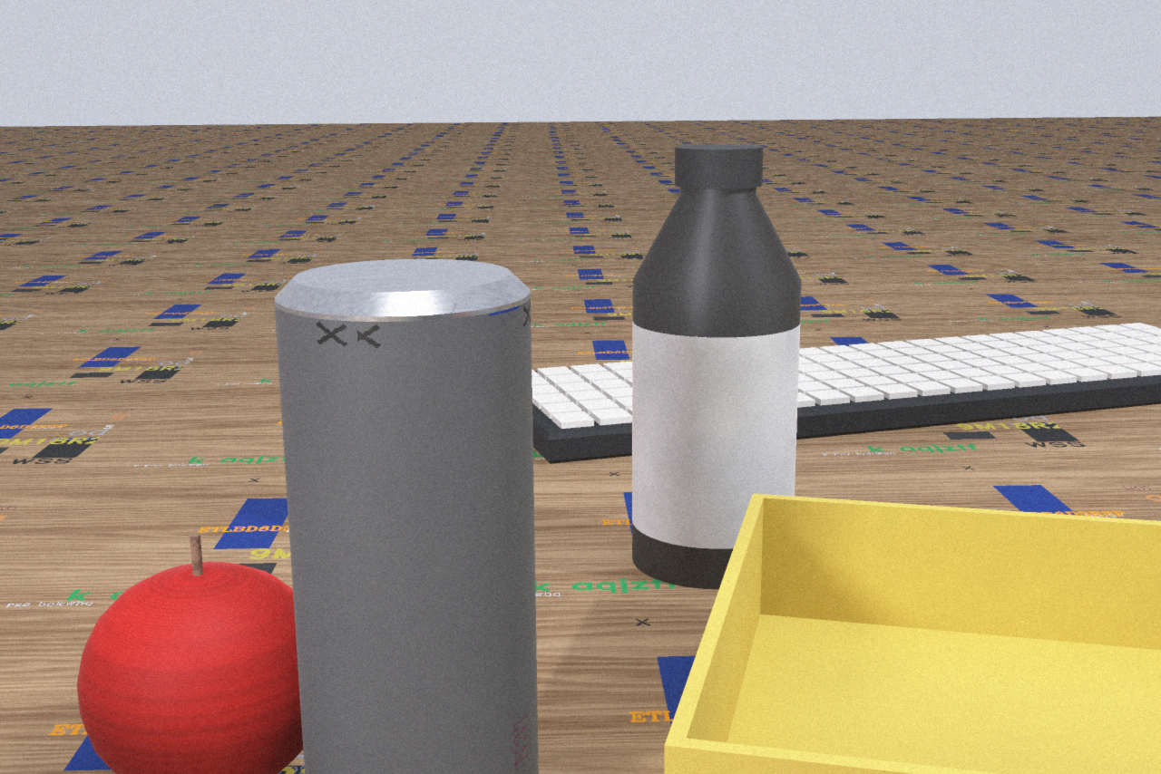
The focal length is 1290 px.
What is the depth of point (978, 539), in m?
0.397
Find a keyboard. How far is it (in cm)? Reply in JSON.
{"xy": [885, 386], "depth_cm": 65.9}
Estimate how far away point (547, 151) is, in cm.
285.8
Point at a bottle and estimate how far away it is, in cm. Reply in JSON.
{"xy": [711, 368], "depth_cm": 42.9}
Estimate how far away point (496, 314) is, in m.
0.254
